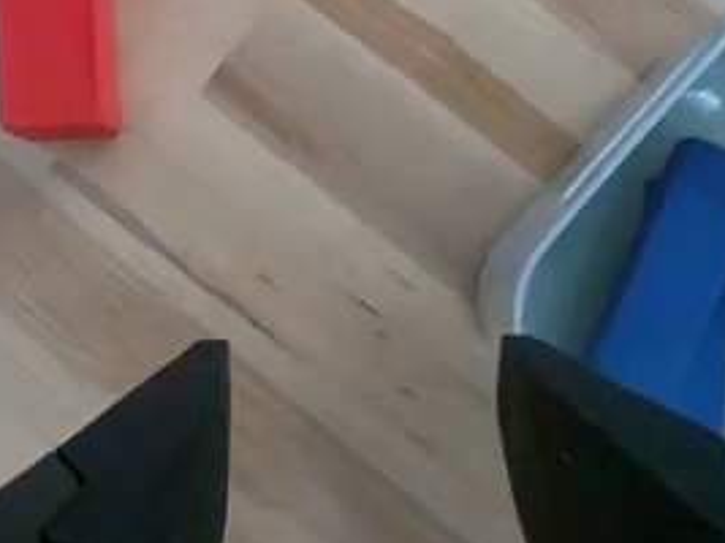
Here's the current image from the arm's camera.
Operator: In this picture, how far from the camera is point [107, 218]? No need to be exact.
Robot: Approx. 27 cm
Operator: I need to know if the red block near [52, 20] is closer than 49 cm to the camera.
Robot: Yes
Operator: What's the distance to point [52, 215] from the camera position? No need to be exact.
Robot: Approx. 27 cm
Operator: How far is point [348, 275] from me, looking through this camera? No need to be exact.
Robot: Approx. 28 cm
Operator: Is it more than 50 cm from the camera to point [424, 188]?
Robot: No
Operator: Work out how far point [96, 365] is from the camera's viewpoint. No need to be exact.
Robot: Approx. 27 cm
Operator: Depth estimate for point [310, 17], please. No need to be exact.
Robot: Approx. 27 cm
